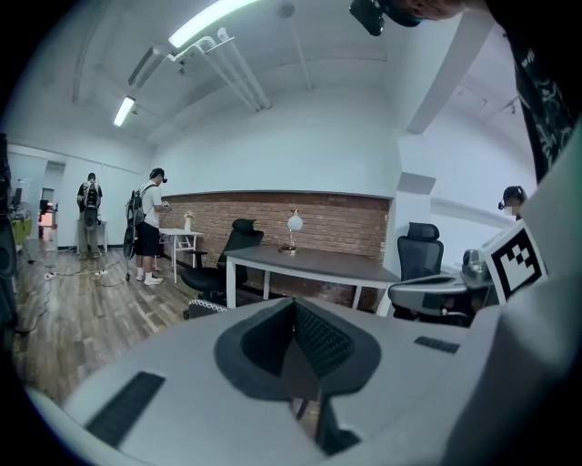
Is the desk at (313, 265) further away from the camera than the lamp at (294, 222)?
No
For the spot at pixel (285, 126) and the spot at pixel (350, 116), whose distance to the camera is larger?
The spot at pixel (285, 126)
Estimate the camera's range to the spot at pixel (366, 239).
1.41 m
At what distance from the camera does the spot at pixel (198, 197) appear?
2.12 m
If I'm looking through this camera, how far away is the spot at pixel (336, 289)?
1.48 m
